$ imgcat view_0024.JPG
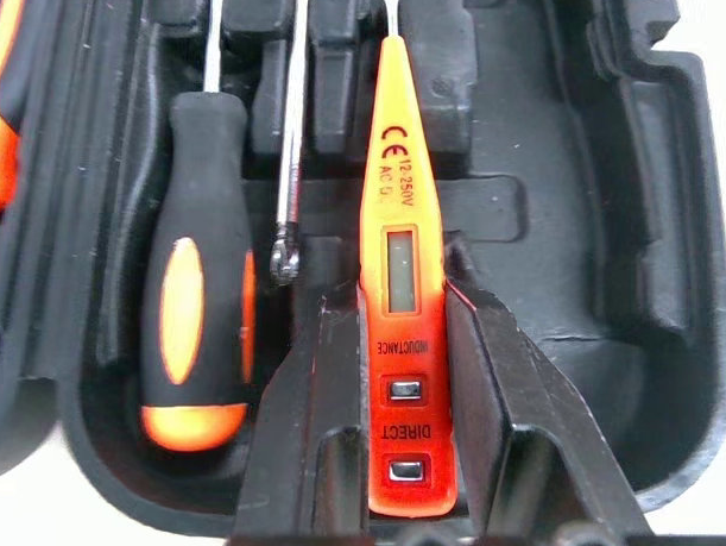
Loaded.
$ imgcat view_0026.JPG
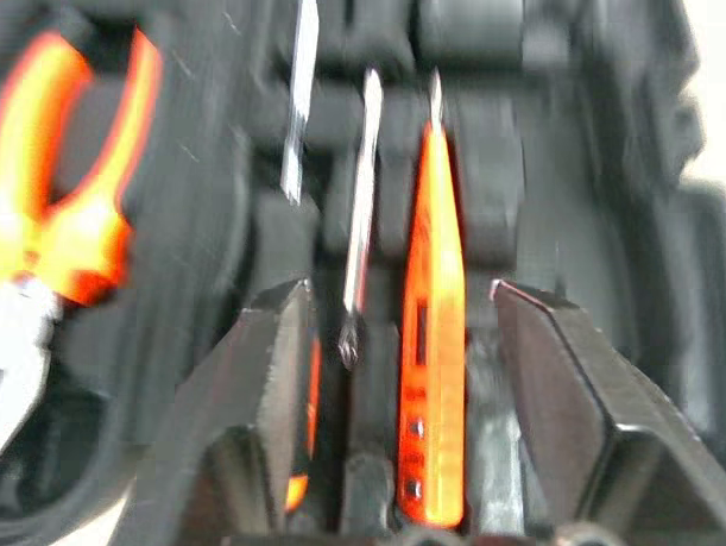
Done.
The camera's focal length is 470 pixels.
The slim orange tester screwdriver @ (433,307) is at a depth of 4 in.
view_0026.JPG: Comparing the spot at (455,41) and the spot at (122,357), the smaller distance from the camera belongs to the spot at (122,357).
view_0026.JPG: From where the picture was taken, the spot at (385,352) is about 5 in away.
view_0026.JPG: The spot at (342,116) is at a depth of 6 in.
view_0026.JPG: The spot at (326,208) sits 5 in from the camera.
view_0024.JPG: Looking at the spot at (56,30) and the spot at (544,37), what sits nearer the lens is the spot at (56,30).
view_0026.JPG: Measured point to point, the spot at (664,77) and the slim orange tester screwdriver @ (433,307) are 4 in apart.
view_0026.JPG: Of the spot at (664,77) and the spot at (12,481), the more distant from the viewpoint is the spot at (664,77).
